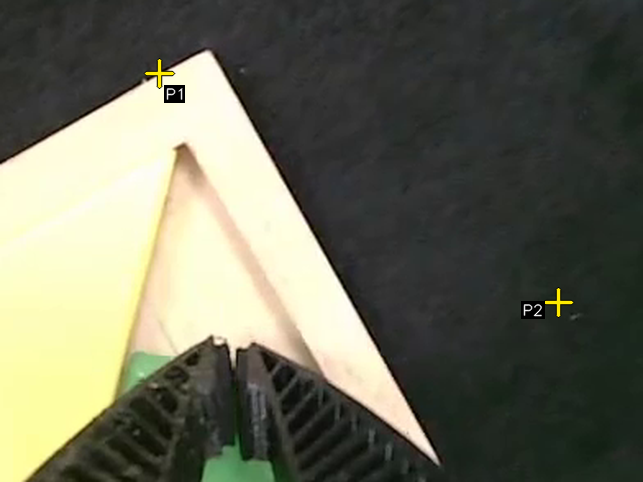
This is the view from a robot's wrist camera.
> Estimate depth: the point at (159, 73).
11.8 centimeters
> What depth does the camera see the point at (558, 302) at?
13.9 centimeters
